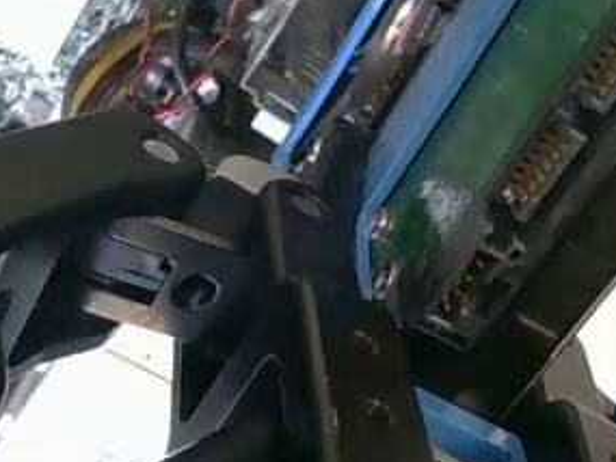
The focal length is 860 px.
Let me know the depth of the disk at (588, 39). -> 9.8 centimetres
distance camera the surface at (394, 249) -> 12.2 centimetres
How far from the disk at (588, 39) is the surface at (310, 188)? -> 4.4 centimetres
